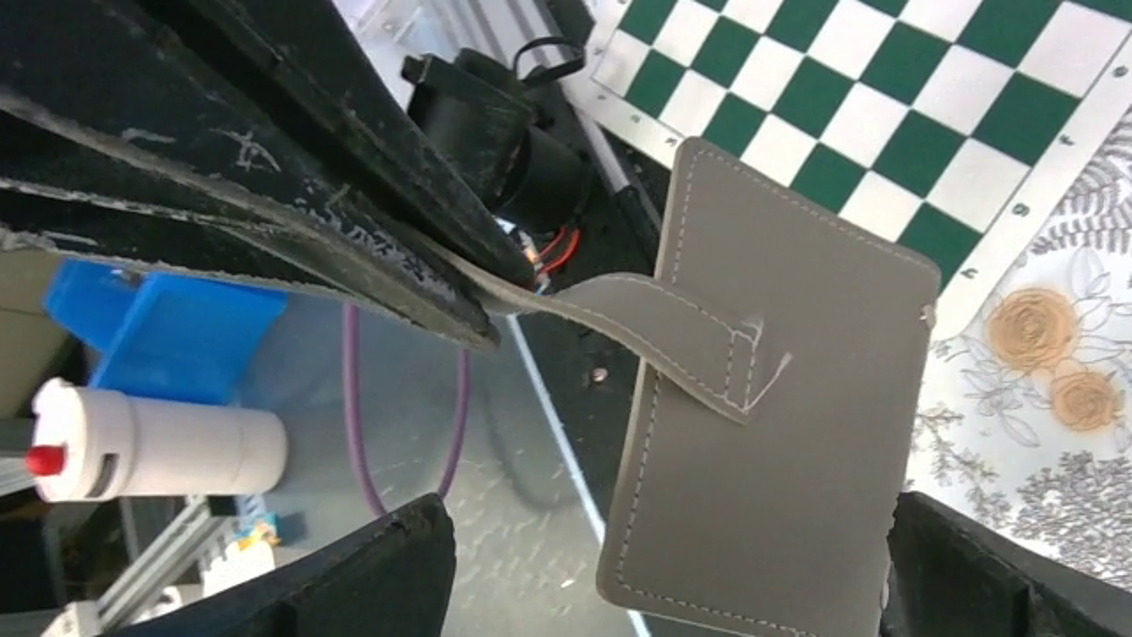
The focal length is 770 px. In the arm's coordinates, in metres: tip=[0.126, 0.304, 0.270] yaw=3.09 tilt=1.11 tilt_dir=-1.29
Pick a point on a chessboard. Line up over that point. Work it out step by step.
Chessboard: at (919, 97)
Spot straight below the gripper: (671, 508)
Offset right in the image: about -0.013 m (as if seen from straight overhead; perspective puts the point's pixel right of the landing spot)
Offset up in the image: about 0.217 m
Image right, in the arm's axes = (cos(yaw), sin(yaw)) = (cos(3.09), sin(3.09)) = (-0.999, 0.052)
Image up, in the arm's axes = (-sin(yaw), cos(yaw)) = (-0.052, -0.999)
Move = offset right * image right + offset up * image up = -0.013 * (-0.999, 0.052) + 0.217 * (-0.052, -0.999) = (0.002, -0.217) m
Goal = tip + move = (0.126, 0.304) + (0.002, -0.217) = (0.128, 0.087) m
Distance to move = sqrt(0.002^2 + (-0.217)^2) = 0.217 m
Lined up already (within 0.02 m)? 0.217 >= 0.02, so no
